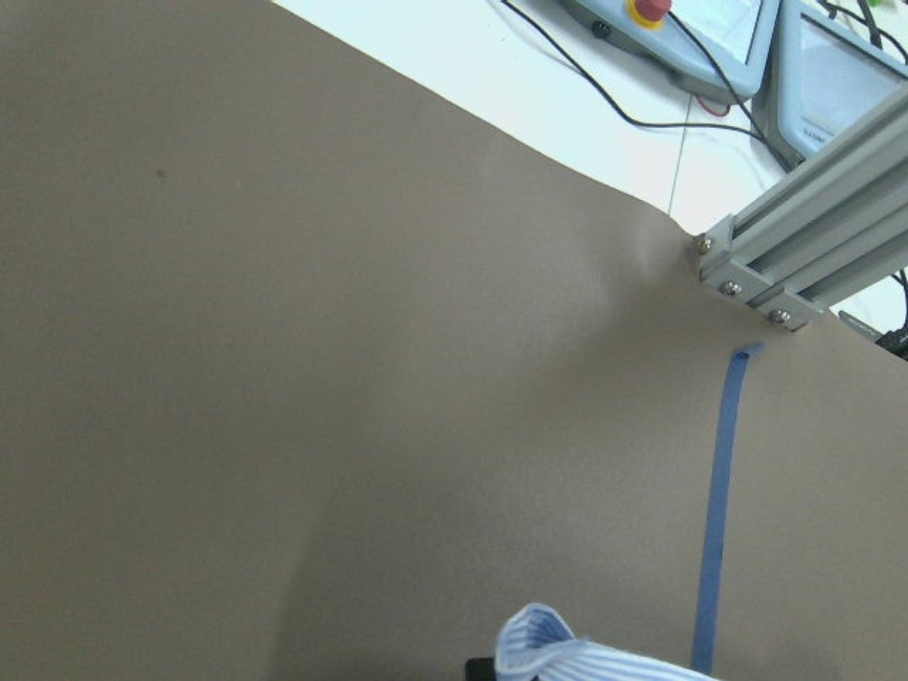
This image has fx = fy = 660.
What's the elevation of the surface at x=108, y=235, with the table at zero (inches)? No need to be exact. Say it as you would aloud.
zero inches
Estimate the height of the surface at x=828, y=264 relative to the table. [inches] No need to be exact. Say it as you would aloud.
two inches
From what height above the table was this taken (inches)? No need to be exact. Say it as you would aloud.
nine inches
